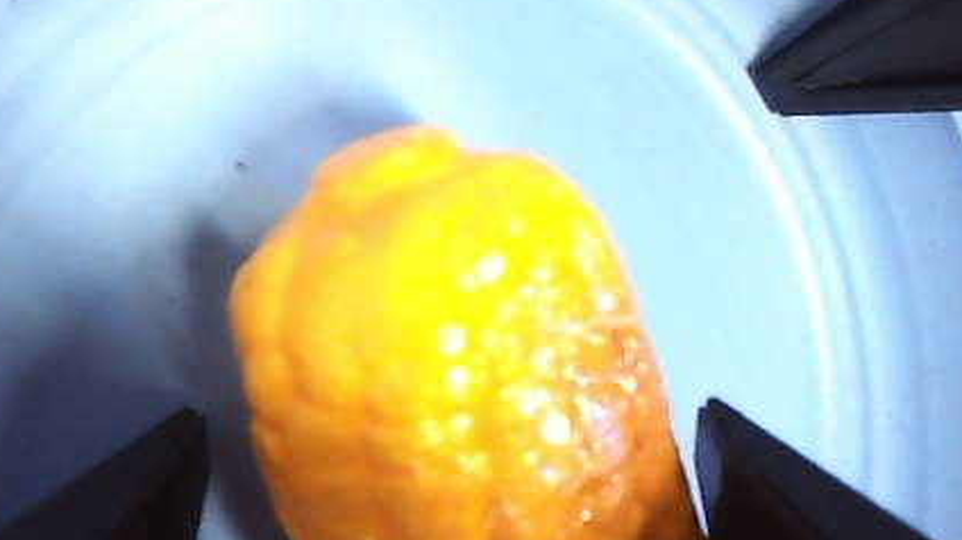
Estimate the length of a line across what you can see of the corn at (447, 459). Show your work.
True span ~ 4.4 cm
Opposite edges: (273, 504), (666, 403)
Span in pixels = sqrt((666 - 273)**2 + (504 - 403)**2) = 406 px
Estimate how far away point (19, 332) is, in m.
0.138
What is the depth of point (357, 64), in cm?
16.3
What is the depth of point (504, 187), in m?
0.109
